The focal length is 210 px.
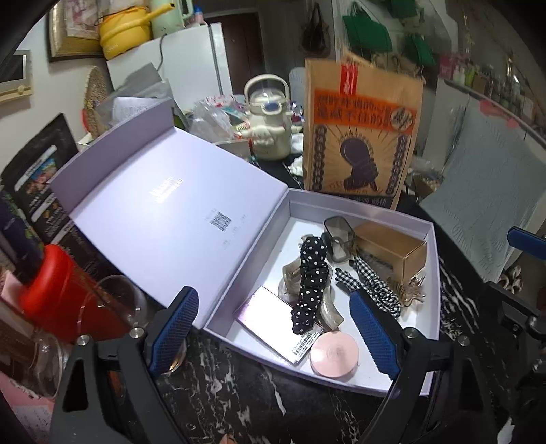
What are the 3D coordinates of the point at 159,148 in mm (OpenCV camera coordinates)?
(-166, -122, 260)

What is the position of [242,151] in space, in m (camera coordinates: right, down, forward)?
(-0.050, -0.135, 0.336)

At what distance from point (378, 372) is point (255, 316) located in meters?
0.15

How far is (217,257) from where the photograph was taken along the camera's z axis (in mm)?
211

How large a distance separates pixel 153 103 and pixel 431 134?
1779 millimetres

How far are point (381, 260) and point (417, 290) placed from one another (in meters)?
0.06

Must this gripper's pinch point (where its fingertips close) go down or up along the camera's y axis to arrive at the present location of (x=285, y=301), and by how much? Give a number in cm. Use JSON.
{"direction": "down", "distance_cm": 4.5}

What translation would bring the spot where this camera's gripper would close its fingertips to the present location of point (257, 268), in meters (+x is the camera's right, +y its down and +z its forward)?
(-0.018, 0.012, 0.125)

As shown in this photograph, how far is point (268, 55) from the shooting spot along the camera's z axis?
8.466 feet

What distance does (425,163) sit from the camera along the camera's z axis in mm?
1205

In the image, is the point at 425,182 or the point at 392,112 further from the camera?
the point at 425,182

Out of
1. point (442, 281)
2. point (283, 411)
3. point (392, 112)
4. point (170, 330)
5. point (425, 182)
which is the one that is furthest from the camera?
point (425, 182)

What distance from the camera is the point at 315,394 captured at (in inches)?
6.52

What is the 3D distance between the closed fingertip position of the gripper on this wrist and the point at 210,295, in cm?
8.8

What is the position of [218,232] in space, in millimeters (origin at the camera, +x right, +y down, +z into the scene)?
(-59, 2, 226)

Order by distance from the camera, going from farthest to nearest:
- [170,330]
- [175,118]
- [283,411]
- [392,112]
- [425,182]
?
[425,182]
[175,118]
[392,112]
[283,411]
[170,330]

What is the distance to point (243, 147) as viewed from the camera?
1.087ft

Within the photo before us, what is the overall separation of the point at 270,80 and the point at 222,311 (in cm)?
43.2

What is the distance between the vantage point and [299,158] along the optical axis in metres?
0.45

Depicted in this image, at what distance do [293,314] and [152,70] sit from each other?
1.773 ft

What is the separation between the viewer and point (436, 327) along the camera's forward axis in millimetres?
141

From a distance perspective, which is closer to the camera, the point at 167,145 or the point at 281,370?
the point at 281,370

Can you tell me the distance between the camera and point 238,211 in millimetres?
248

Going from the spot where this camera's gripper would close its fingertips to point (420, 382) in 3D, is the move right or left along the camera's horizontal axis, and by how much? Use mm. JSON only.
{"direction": "right", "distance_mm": 48}

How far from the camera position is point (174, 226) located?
8.32 inches

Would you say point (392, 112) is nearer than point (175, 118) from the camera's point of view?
Yes

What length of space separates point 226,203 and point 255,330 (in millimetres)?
150
